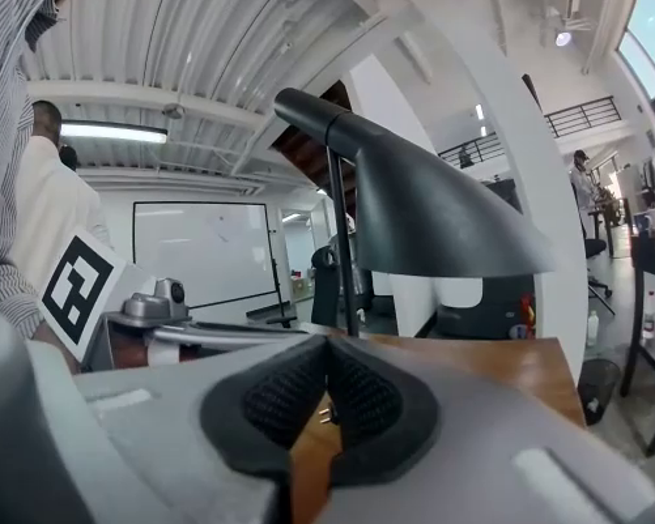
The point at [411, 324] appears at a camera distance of 1.31 meters.
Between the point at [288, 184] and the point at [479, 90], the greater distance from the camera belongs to the point at [288, 184].
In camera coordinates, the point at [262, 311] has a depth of 3.52 meters.
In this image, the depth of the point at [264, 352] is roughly 0.09 meters.
